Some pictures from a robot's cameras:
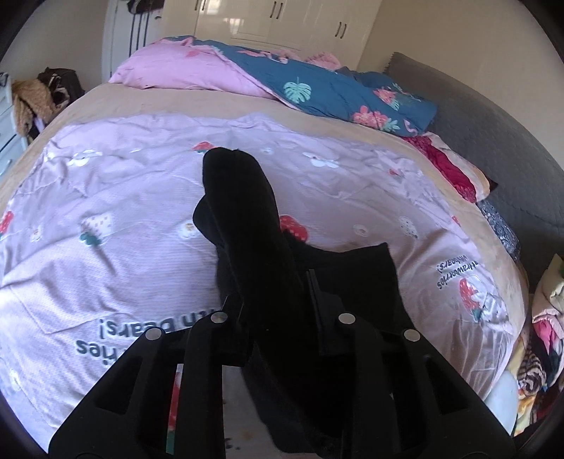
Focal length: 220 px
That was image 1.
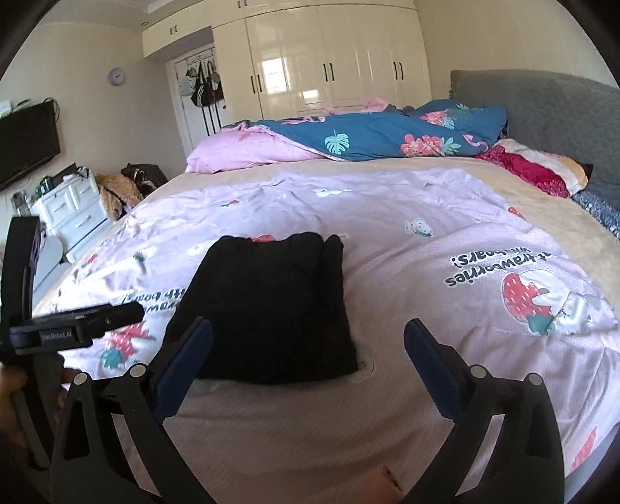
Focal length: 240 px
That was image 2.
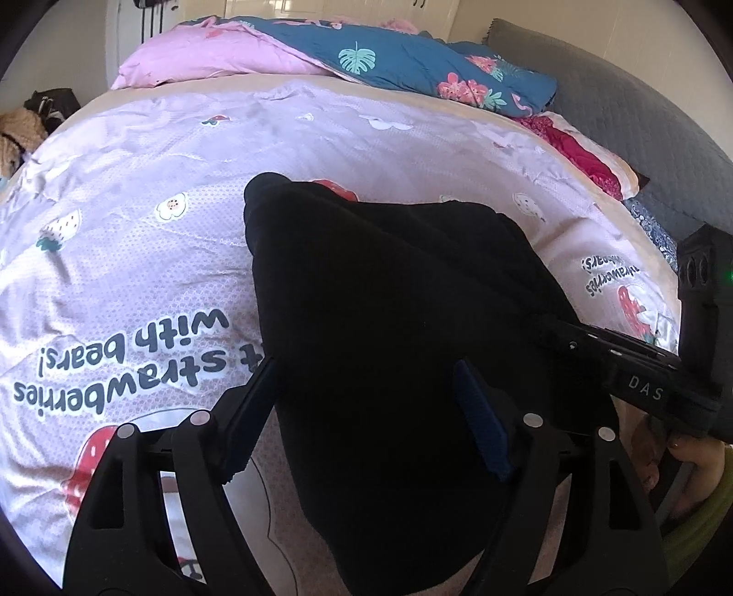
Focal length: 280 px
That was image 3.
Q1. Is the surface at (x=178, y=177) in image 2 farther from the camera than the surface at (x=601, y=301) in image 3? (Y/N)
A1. Y

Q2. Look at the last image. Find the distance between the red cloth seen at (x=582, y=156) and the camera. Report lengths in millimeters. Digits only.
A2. 719

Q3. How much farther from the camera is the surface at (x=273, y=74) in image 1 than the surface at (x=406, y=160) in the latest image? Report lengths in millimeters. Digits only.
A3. 413

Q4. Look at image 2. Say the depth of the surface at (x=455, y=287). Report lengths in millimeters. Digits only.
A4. 276

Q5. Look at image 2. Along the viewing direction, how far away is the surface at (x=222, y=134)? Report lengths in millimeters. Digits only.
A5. 1231

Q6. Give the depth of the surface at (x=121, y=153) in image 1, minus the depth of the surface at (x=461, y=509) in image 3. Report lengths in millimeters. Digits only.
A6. 253

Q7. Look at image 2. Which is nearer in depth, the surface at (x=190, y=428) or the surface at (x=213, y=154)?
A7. surface at (x=190, y=428)

